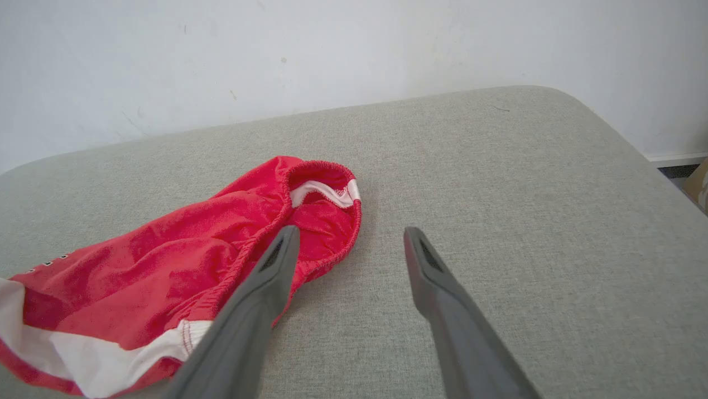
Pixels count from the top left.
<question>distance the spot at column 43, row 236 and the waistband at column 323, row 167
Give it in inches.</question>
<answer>13.3 in</answer>
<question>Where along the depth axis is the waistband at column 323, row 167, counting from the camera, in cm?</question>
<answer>23.8 cm</answer>
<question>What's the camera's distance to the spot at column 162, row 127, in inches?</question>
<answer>23.9 in</answer>
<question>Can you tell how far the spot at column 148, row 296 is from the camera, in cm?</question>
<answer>17.9 cm</answer>
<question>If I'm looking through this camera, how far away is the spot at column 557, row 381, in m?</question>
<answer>0.150 m</answer>
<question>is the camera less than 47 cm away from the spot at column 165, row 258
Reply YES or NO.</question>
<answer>YES</answer>
